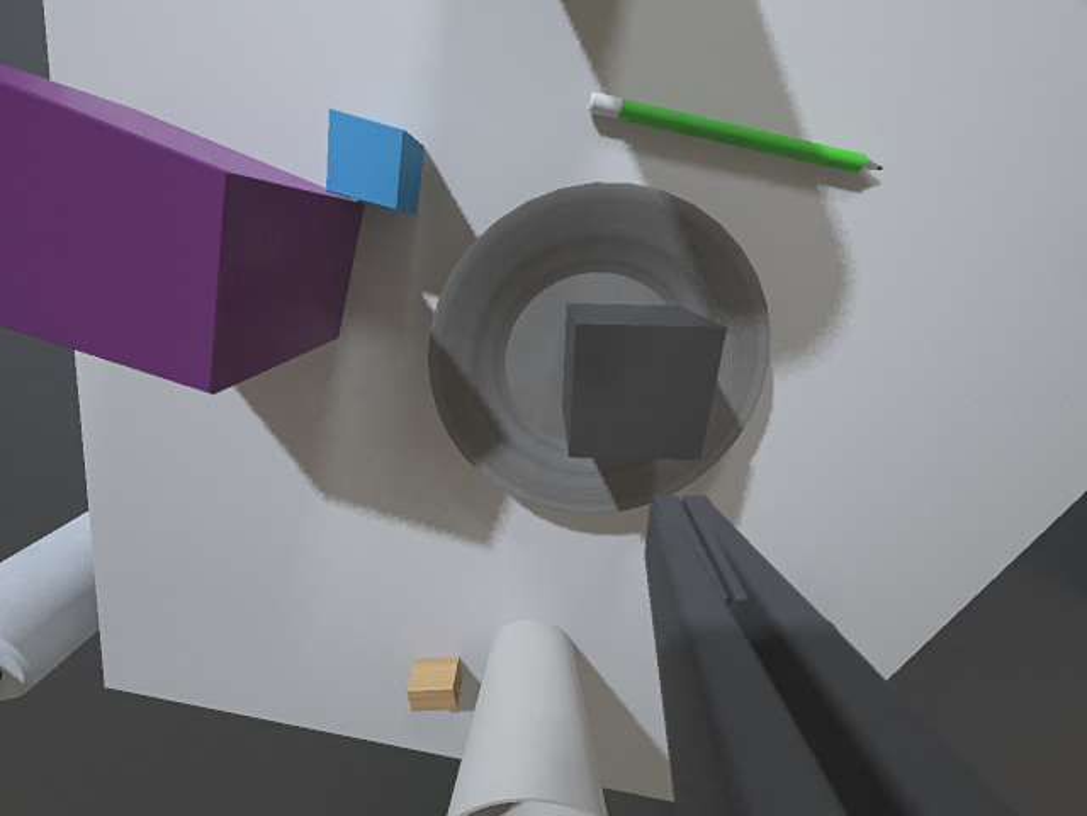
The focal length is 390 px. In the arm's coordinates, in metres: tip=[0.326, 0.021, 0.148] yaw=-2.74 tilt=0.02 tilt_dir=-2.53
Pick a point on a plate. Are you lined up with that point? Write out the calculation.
Plate: at (523, 332)
Spot straight below the gripper: (624, 420)
Gap right in the picture ≈ -0.044 m
Gap up in the picture ≈ 0.025 m
Picture right, in the arm's axes = (cos(yaw), sin(yaw)) = (cos(-2.74), sin(-2.74)) = (-0.920, -0.391)
Picture up, in the arm's axes = (-sin(yaw), cos(yaw)) = (0.391, -0.920)
Move = gap right × picture right + gap up × picture up = -0.044 × (-0.920, -0.391) + 0.025 × (0.391, -0.920) = (0.050, -0.006) m
Goal = tip + move = (0.326, 0.021) + (0.050, -0.006) = (0.376, 0.015) m
Distance to move = √(0.050² + (-0.006)²) = 0.050 m
Lined up (within 0.02 m)? 0.050 ≥ 0.02, so no
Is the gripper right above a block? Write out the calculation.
Block: at (639, 381)
Spot straight below the gripper: (624, 420)
Gap right in the picture ≈ 0.005 m
Gap up in the picture ≈ 0.017 m
Picture right, in the arm's axes = (cos(yaw), sin(yaw)) = (cos(-2.74), sin(-2.74)) = (-0.920, -0.391)
Picture up, in the arm's axes = (-sin(yaw), cos(yaw)) = (0.391, -0.920)
Move = gap right × picture right + gap up × picture up = 0.005 × (-0.920, -0.391) + 0.017 × (0.391, -0.920) = (0.002, -0.018) m
Goal = tip + move = (0.326, 0.021) + (0.002, -0.018) = (0.328, 0.003) m
Distance to move = √(0.002² + (-0.018)²) = 0.018 m
Lined up (within 0.02 m)? 0.018 < 0.02, so yes
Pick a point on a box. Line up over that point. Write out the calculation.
Box: at (162, 242)
Spot straight below the gripper: (624, 420)
Gap right in the picture ≈ -0.143 m
Gap up in the picture ≈ 0.070 m
Picture right, in the arm's axes = (cos(yaw), sin(yaw)) = (cos(-2.74), sin(-2.74)) = (-0.920, -0.391)
Picture up, in the arm's axes = (-sin(yaw), cos(yaw)) = (0.391, -0.920)
Move = gap right × picture right + gap up × picture up = -0.143 × (-0.920, -0.391) + 0.070 × (0.391, -0.920) = (0.159, -0.008) m
Goal = tip + move = (0.326, 0.021) + (0.159, -0.008) = (0.485, 0.013) m
Distance to move = √(0.159² + (-0.008)²) = 0.159 m
Lined up to begin with (within 0.02 m)? 0.159 ≥ 0.02, so no
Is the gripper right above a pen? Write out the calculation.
Pen: at (729, 133)
Spot straight below the gripper: (624, 420)
Gap right in the picture ≈ 0.049 m
Gap up in the picture ≈ 0.113 m
Picture right, in the arm's axes = (cos(yaw), sin(yaw)) = (cos(-2.74), sin(-2.74)) = (-0.920, -0.391)
Picture up, in the arm's axes = (-sin(yaw), cos(yaw)) = (0.391, -0.920)
Move = gap right × picture right + gap up × picture up = 0.049 × (-0.920, -0.391) + 0.113 × (0.391, -0.920) = (-0.001, -0.123) m
Goal = tip + move = (0.326, 0.021) + (-0.001, -0.123) = (0.325, -0.102) m
Distance to move = √((-0.001)² + (-0.123)²) = 0.123 m
Lined up (within 0.02 m)? 0.123 ≥ 0.02, so no
